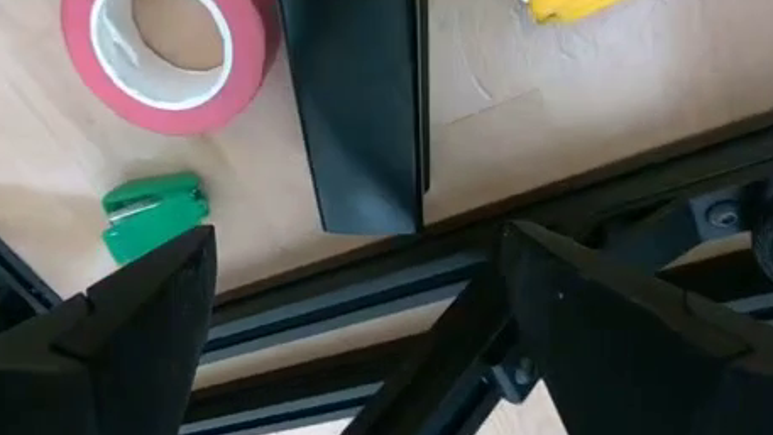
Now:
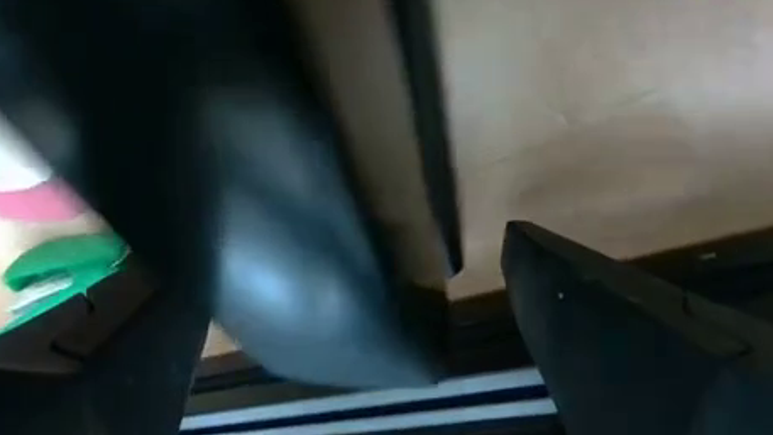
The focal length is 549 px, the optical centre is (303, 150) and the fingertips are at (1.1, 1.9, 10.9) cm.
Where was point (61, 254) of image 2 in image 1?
[151, 184]
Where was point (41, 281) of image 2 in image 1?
[133, 204]
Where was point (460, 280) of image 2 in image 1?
[428, 208]
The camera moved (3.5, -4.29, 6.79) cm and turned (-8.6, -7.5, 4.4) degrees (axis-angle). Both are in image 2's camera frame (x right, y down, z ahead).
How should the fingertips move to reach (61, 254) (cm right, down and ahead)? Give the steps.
In image 1: (151, 184)
Lens distortion: small
With the camera's turn undone = (151, 184) rotated by (8.6, 7.5, -4.4) degrees = (226, 110)
Shift in x = 226 - 61 = 165 px
Pixels from centre = 226 - 303 = -77 px
Depth = (focal length · move right - pixels from centre · move ahead) / shift = (549 · 3.5 - (-77) · 6.79) / 165 = (1921.5 - (-522.83)) / 165 = 2444.33 / 165 = 14.8 cm
Right of the camera = (x - centre x) · depth / focal length = (61 - 303) · 14.8 / 549 = -6.5 cm
Down from the camera = (y - centre y) · depth / focal length = (254 - 150) · 14.8 / 549 = 2.8 cm
From the fingertips = (right, down, depth) - fingertips = (-6.5, 2.8, 14.8) - (1.1, 1.9, 10.9) = (-7.6, 0.9, 3.9) cm
Between the fingers? no
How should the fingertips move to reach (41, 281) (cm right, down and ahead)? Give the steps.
In image 1: (133, 204)
Lens distortion: small
With the camera's turn undone = (133, 204) rotated by (8.6, 7.5, -4.4) degrees = (211, 131)
Shift in x = 211 - 41 = 170 px
Pixels from centre = 211 - 303 = -92 px
Depth = (focal length · move right - pixels from centre · move ahead) / shift = (549 · 3.5 - (-92) · 6.79) / 170 = (1921.5 - (-624.68)) / 170 = 2546.18 / 170 = 15.0 cm
Right of the camera = (x - centre x) · depth / focal length = (41 - 303) · 15.0 / 549 = -7.2 cm
Down from the camera = (y - centre y) · depth / focal length = (281 - 150) · 15.0 / 549 = 3.6 cm
From the fingertips = (right, down, depth) - fingertips = (-7.2, 3.6, 15.0) - (1.1, 1.9, 10.9) = (-8.3, 1.7, 4.1) cm
Between the fingers? no
